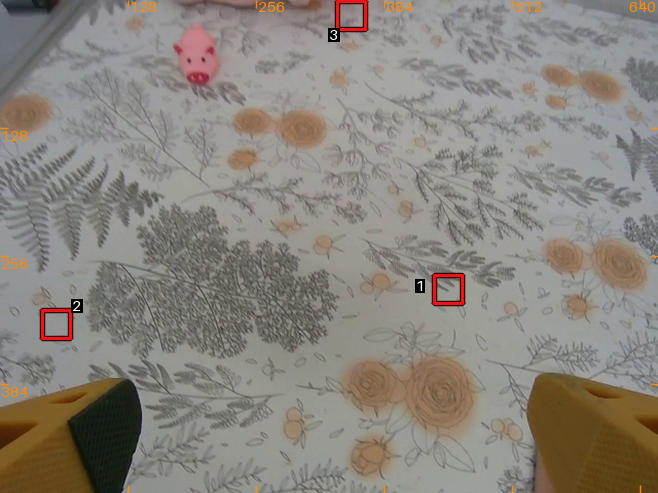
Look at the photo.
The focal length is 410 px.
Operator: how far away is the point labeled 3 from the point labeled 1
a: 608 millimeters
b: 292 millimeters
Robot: b: 292 millimeters
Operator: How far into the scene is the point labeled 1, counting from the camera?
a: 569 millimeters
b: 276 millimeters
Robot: b: 276 millimeters
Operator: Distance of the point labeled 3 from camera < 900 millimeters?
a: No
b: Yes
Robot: b: Yes
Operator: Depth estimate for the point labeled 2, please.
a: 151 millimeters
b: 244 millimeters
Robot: b: 244 millimeters
